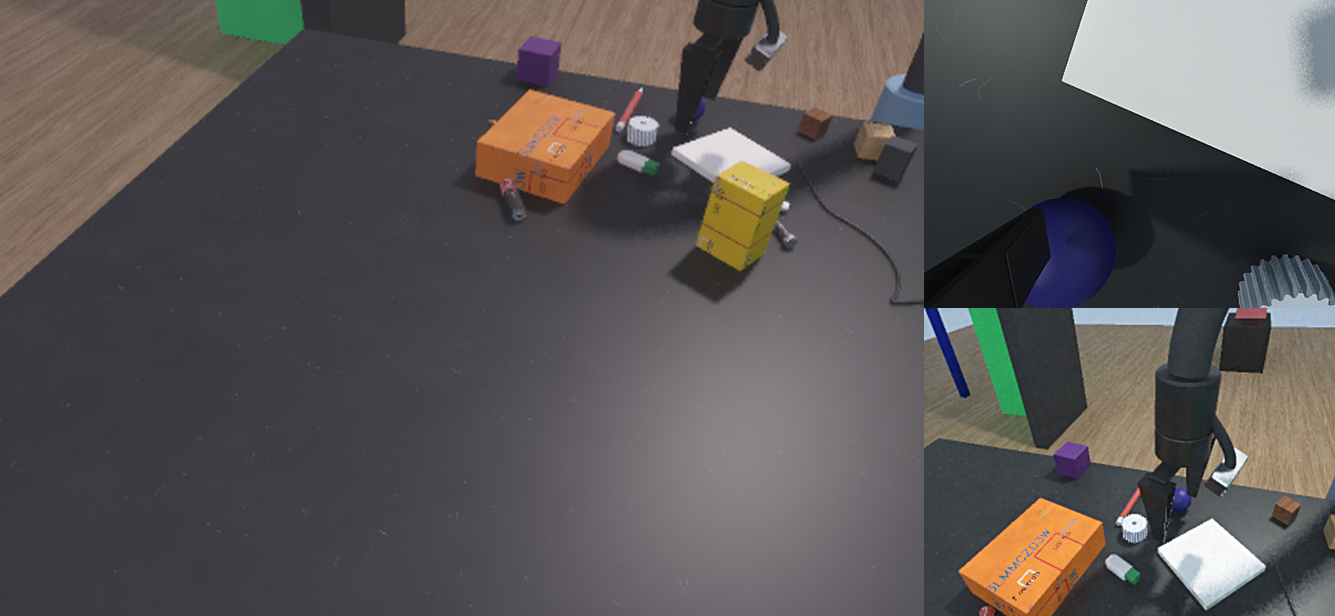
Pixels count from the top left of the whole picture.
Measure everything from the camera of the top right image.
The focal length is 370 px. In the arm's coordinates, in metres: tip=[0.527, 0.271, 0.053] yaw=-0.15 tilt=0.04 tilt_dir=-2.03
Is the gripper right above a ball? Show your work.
Ball: pixel (1073, 255)
Going straight down, the gripper lands at: (1214, 173)
Gap right in the image ≈ -0.048 m
Gap up in the image ≈ -0.013 m
Image right, in the arm's axes = (cos(yaw), sin(yaw)) = (cos(-0.15), sin(-0.15)) = (0.989, -0.149)
Image up, in the arm's axes = (-sin(yaw), cos(yaw)) = (0.149, 0.989)
Move = gap right × image right + gap up × image up = -0.048 × (0.989, -0.149) + (-0.013) × (0.149, 0.989) = (-0.049, -0.006) m
New position = tip + move = (0.527, 0.271) + (-0.049, -0.006) = (0.478, 0.265) m
Length of the move = √((-0.049)² + (-0.006)²) = 0.049 m
Lined up (within 0.02 m)? 0.049 ≥ 0.02, so no
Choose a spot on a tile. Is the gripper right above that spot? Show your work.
Tile: pixel (1271, 39)
Going straight down, the gripper lands at: (1214, 173)
Gap right in the image ≈ 0.018 m
Gap up in the image ≈ 0.050 m
Image right, in the arm's axes = (cos(yaw), sin(yaw)) = (cos(-0.15), sin(-0.15)) = (0.989, -0.149)
Image up, in the arm's axes = (-sin(yaw), cos(yaw)) = (0.149, 0.989)
Move = gap right × image right + gap up × image up = 0.018 × (0.989, -0.149) + 0.050 × (0.149, 0.989) = (0.025, 0.047) m
New position = tip + move = (0.527, 0.271) + (0.025, 0.047) = (0.552, 0.318) m
Length of the move = √(0.025² + 0.047²) = 0.053 m
Lined up (within 0.02 m)? 0.053 ≥ 0.02, so no
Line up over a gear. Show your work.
Gear: pixel (1287, 305)
Going straight down, the gripper lands at: (1214, 173)
Gap right in the image ≈ 0.026 m
Gap up in the image ≈ -0.044 m
Image right, in the arm's axes = (cos(yaw), sin(yaw)) = (cos(-0.15), sin(-0.15)) = (0.989, -0.149)
Image up, in the arm's axes = (-sin(yaw), cos(yaw)) = (0.149, 0.989)
Move = gap right × image right + gap up × image up = 0.026 × (0.989, -0.149) + (-0.044) × (0.149, 0.989) = (0.019, -0.047) m
New position = tip + move = (0.527, 0.271) + (0.019, -0.047) = (0.546, 0.224) m
Length of the move = √(0.019² + (-0.047)²) = 0.051 m
Lined up before moving (within 0.02 m)? 0.051 ≥ 0.02, so no
